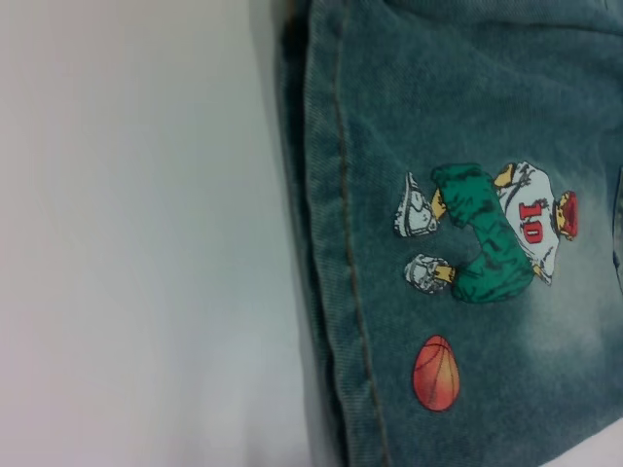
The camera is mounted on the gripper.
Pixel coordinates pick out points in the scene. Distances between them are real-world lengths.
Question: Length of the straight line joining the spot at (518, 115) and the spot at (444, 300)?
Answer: 9.7 cm.

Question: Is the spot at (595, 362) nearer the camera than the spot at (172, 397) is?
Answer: No.

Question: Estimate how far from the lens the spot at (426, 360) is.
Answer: 20.9 cm.

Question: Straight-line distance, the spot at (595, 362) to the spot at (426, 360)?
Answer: 14.8 cm.

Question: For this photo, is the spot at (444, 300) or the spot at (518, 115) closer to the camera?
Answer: The spot at (444, 300).

